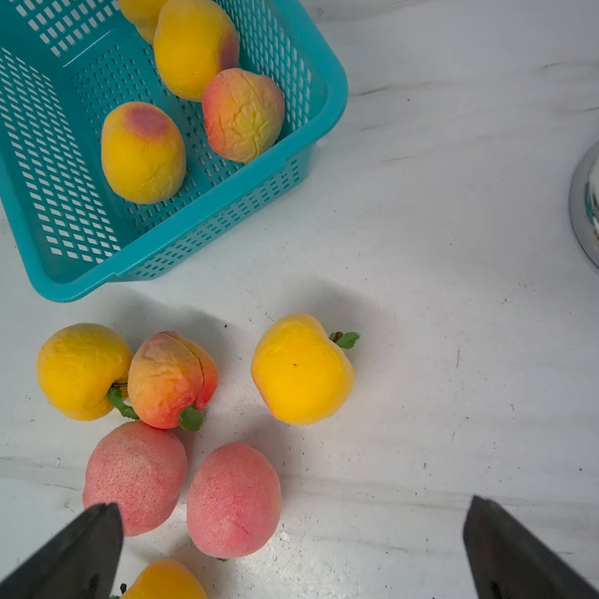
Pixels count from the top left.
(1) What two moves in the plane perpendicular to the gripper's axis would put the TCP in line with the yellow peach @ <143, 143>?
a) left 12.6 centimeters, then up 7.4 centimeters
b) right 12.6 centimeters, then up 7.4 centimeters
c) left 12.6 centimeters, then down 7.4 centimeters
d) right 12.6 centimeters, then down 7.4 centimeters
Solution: a
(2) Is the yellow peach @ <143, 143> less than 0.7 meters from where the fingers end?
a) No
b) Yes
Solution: b
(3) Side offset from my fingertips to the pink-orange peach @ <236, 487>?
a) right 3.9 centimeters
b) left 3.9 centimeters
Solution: b
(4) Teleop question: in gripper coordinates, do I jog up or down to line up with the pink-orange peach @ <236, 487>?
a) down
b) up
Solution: a
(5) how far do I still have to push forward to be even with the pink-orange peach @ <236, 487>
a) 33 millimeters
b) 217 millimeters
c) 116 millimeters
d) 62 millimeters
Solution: c
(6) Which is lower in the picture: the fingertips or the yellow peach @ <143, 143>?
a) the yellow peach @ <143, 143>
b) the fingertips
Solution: b
